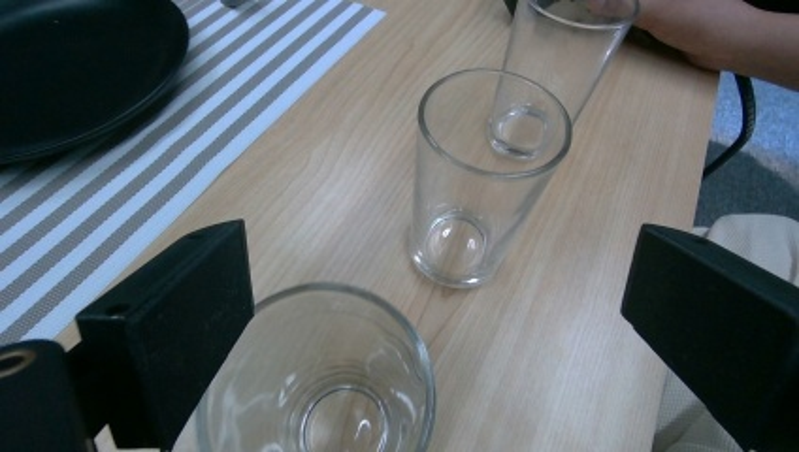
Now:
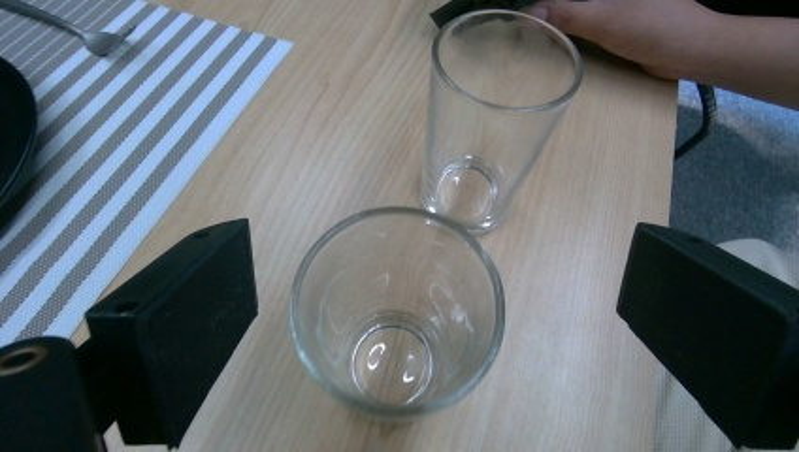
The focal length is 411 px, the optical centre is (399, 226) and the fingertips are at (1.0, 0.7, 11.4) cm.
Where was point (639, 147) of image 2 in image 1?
[676, 132]
